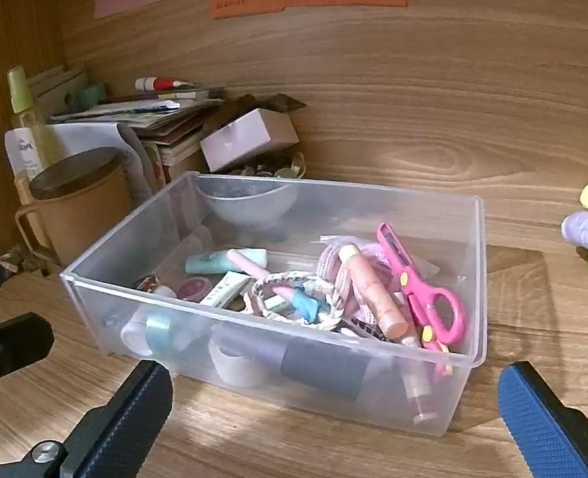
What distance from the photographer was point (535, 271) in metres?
0.31

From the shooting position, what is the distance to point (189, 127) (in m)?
0.37

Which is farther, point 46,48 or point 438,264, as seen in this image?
point 46,48

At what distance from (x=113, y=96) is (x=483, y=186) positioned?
18.59 inches

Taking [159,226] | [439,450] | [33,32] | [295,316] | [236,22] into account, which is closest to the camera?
[439,450]

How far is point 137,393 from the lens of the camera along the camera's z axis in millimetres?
93

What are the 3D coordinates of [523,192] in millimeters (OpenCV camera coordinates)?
(228, -49, 359)

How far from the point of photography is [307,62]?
38.1 centimetres

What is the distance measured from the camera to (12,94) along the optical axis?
315 mm

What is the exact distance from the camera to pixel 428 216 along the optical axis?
29.5 centimetres

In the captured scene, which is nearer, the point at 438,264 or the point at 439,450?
the point at 439,450

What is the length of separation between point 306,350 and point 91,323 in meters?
0.17

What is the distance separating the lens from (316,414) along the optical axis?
22.6 centimetres

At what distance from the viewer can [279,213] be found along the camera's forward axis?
348 millimetres

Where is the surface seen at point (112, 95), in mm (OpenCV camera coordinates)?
(-249, -195, 490)

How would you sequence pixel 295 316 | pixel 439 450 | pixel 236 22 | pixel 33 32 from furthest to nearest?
pixel 33 32 > pixel 236 22 > pixel 295 316 > pixel 439 450

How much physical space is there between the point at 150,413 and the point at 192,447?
143 mm

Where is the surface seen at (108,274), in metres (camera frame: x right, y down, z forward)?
(-0.140, 0.025, 0.282)

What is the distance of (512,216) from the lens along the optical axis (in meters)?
0.38

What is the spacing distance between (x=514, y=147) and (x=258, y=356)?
0.30 m

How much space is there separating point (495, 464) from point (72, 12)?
66.6 cm

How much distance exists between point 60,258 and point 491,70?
431mm

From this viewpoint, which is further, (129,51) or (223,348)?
(129,51)
